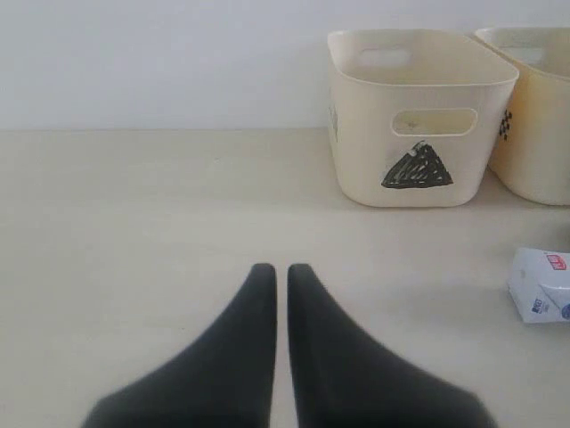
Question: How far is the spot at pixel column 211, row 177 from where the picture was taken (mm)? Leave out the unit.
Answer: 527

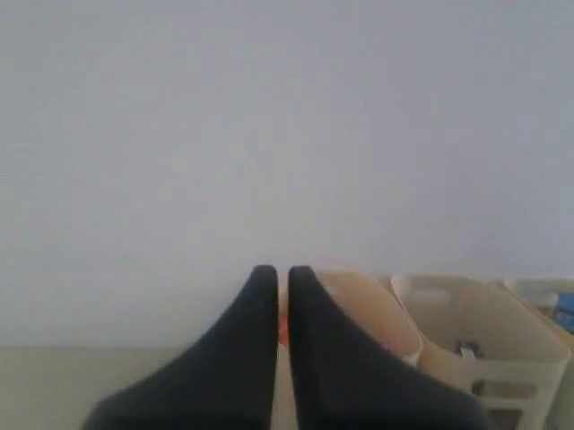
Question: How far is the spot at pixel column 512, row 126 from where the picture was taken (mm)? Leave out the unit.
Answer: 648

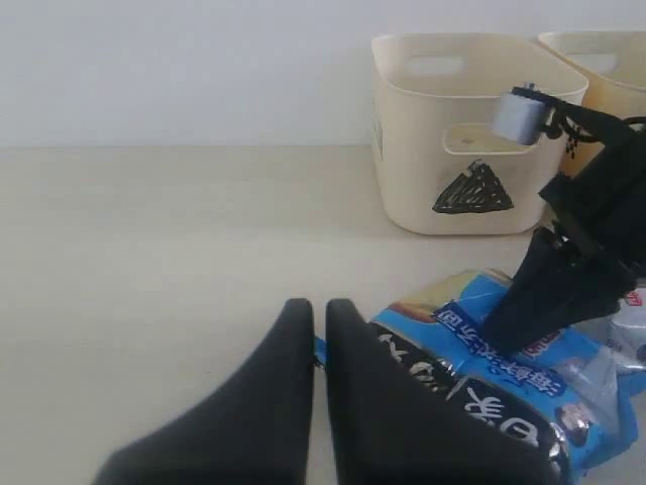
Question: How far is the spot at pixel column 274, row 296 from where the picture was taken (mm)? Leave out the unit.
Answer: 393

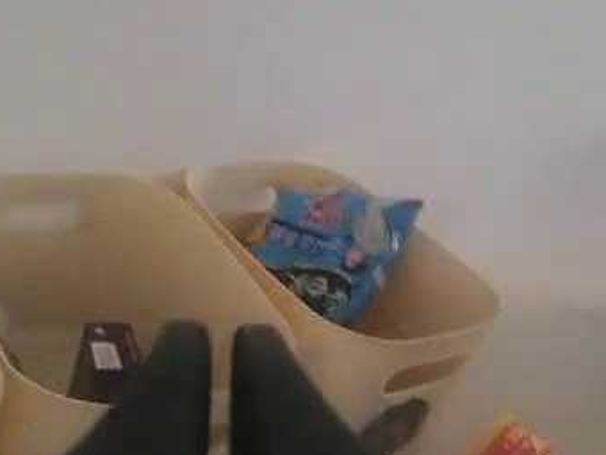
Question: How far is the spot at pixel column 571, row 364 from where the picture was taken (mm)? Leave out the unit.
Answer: 891

